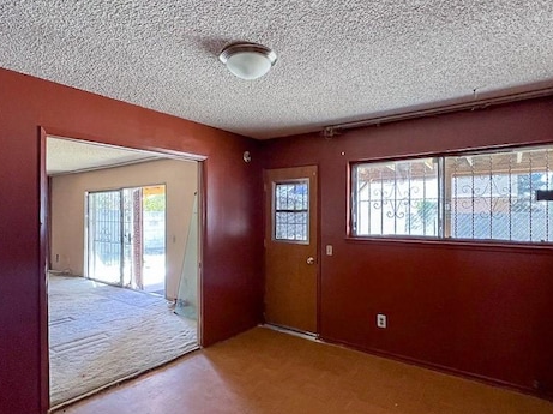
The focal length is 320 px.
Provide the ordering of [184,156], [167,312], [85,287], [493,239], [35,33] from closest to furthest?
[35,33]
[493,239]
[184,156]
[167,312]
[85,287]

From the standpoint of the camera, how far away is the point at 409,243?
307 cm

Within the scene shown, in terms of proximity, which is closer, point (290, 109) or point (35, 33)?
point (35, 33)

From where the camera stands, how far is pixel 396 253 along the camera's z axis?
3.15 m

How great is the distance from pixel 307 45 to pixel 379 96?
41.6 inches

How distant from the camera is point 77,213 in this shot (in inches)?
280

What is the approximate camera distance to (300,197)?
12.6 feet

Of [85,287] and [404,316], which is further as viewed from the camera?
[85,287]

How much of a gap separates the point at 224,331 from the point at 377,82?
2954 mm

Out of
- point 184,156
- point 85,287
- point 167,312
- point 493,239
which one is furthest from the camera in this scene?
point 85,287

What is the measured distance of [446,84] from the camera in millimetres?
2394

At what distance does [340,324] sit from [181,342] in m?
1.74

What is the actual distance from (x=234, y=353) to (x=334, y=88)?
2.67 metres

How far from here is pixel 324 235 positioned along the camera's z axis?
363 cm

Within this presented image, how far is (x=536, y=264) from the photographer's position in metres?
2.53

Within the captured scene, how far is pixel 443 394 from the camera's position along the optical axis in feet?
8.30

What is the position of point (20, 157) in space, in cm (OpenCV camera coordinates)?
(-170, -32, 214)

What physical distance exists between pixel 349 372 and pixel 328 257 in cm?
118

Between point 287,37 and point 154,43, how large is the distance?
2.41 feet

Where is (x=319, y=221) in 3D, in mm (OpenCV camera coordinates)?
(488, 172, 3667)

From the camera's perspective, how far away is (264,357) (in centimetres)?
319

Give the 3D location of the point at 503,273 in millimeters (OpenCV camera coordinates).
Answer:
(1848, 544, 2655)

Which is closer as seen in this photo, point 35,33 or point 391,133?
point 35,33
